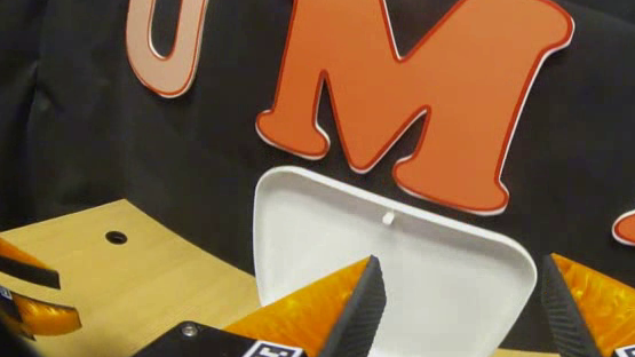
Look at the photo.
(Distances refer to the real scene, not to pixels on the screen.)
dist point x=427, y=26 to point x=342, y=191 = 23.9 centimetres
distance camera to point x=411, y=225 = 20.2 centimetres
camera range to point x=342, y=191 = 21.5 centimetres
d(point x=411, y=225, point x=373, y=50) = 25.4 centimetres
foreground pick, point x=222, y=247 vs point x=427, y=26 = point x=427, y=26
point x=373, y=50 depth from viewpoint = 37.3 centimetres
